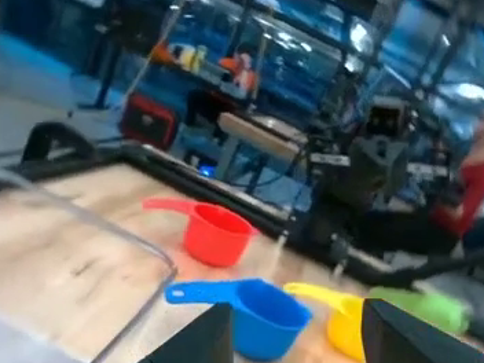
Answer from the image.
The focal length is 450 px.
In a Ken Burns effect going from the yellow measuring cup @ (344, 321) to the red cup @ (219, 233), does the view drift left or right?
left

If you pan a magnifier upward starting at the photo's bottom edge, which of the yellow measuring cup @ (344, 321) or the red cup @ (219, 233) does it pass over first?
the yellow measuring cup

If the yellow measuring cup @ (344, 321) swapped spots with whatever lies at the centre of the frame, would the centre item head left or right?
right

